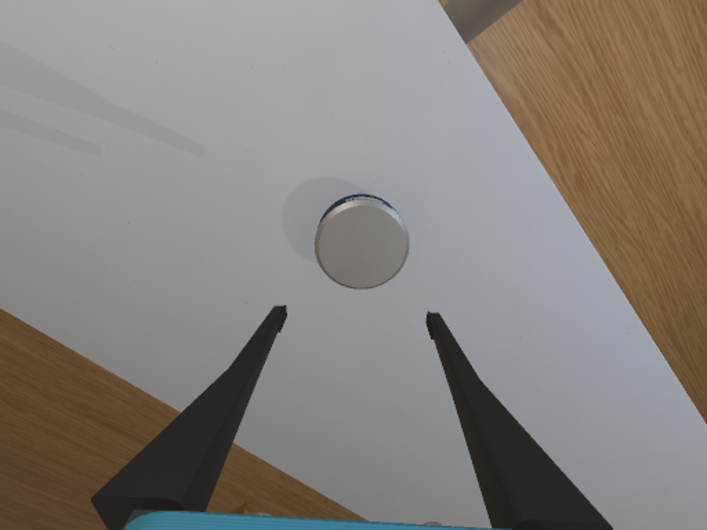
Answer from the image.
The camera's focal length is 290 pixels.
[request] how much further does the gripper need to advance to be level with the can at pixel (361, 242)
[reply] 11.0 cm
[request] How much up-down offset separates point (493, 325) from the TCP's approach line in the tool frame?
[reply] down 11.4 cm
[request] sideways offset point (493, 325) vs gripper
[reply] right 15.5 cm
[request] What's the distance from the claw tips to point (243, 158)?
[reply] 18.6 cm
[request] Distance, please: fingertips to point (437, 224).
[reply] 16.8 cm
